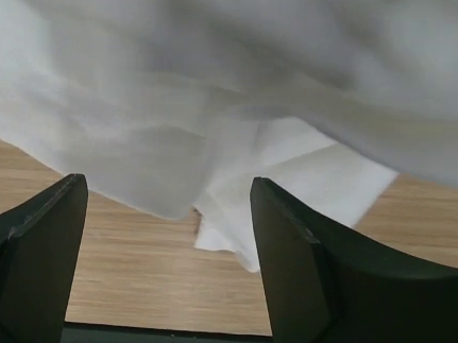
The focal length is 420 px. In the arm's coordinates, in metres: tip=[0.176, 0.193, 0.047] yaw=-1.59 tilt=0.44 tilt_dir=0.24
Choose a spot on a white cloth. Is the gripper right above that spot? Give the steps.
White cloth: pixel (154, 37)
Where the gripper would land: (177, 144)
Gap right in the image ≈ -0.009 m
Gap up in the image ≈ 0.047 m
Image right, in the arm's axes = (cos(yaw), sin(yaw)) = (cos(-1.59), sin(-1.59)) = (-0.019, -1.000)
Image up, in the arm's axes = (-sin(yaw), cos(yaw)) = (1.000, -0.019)
Move = gap right · image right + gap up · image up = -0.009 · (-0.019, -1.000) + 0.047 · (1.000, -0.019) = (0.047, 0.008) m
Target = tip + move = (0.176, 0.193) + (0.047, 0.008) = (0.223, 0.201) m
Distance to move = √(0.047² + 0.008²) = 0.048 m
Lined up (within 0.02 m)? 0.048 ≥ 0.02, so no
